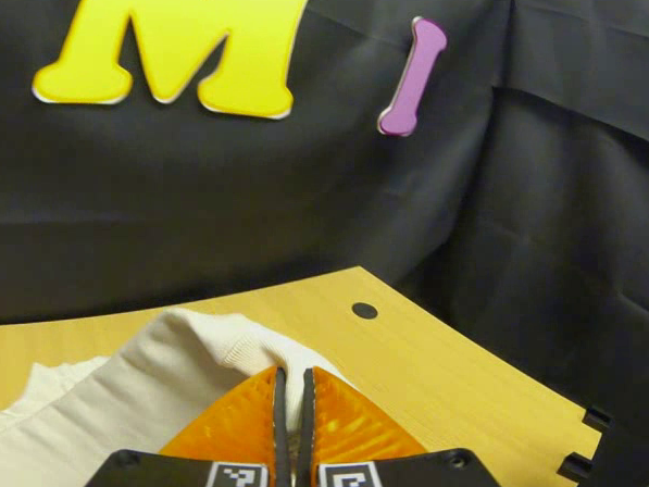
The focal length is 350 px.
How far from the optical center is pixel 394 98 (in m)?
0.64

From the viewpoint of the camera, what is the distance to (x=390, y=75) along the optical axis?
60.9 cm

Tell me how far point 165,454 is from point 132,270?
0.49m

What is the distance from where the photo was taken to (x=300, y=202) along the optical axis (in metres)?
0.64

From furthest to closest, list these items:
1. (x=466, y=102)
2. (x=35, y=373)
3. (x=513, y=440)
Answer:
(x=466, y=102) → (x=513, y=440) → (x=35, y=373)

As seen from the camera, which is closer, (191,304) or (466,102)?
(191,304)

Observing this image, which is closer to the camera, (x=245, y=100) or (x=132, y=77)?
(x=132, y=77)

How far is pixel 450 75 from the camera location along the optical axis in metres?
0.72

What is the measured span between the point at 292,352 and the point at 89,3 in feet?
1.52

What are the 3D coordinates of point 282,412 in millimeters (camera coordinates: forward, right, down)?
(102, -13, 64)

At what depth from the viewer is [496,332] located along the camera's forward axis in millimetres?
966

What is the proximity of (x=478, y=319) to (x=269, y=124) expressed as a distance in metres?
0.89

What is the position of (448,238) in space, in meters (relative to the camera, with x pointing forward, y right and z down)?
(1.022, 0.382, -0.014)

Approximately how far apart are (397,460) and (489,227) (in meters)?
0.99

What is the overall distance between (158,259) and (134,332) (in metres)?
0.14

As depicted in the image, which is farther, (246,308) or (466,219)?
(466,219)

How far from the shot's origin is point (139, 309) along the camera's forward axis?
52.8 cm

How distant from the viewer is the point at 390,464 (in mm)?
67

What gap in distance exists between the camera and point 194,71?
385 mm

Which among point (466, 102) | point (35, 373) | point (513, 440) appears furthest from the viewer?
point (466, 102)

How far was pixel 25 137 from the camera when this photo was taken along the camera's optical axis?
0.29 m

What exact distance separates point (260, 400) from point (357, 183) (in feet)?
2.12

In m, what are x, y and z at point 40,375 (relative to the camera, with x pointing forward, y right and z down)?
(0.300, -0.353, 0.200)
